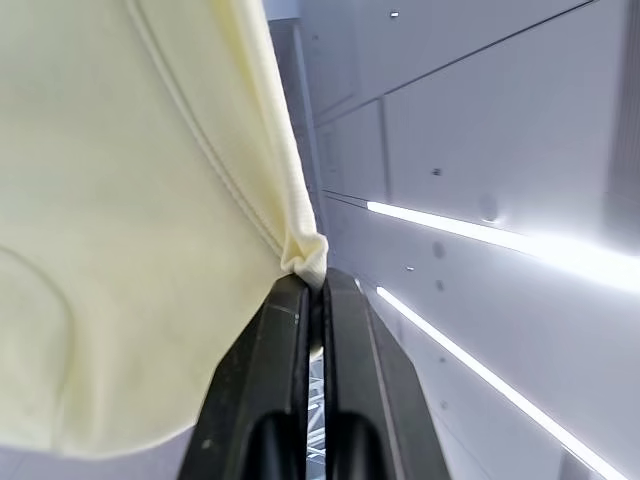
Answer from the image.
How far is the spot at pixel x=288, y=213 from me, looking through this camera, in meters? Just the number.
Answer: 0.082
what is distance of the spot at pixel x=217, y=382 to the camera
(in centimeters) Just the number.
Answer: 6.1
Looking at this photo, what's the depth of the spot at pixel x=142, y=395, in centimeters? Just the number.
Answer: 11.6
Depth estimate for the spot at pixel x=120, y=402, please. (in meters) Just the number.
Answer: 0.116
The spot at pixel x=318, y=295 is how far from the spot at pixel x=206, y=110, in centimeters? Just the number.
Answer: 6.1
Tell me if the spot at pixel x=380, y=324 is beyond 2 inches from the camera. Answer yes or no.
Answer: yes
